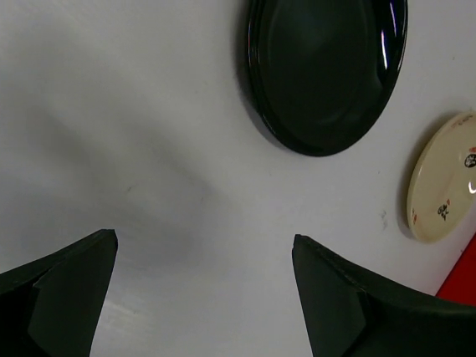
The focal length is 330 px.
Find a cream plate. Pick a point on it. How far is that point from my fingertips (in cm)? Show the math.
Where the fingertips would meet: at (201, 240), depth ≈ 14.9 cm
Cream plate: at (447, 173), depth ≈ 38.0 cm
Ahead = object depth - fingertip depth = 38.0 - 14.9 = 23.1 cm
Right of the fingertips ≈ 27.8 cm
Down from the fingertips ≈ -5.2 cm
Straight-line distance = √(ahead² + right² + down²) = √(23.1² + 27.8² + (-5.2)²) = 36.5 cm
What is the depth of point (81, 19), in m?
0.153
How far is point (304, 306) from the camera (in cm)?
12.9
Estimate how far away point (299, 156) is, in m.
0.253
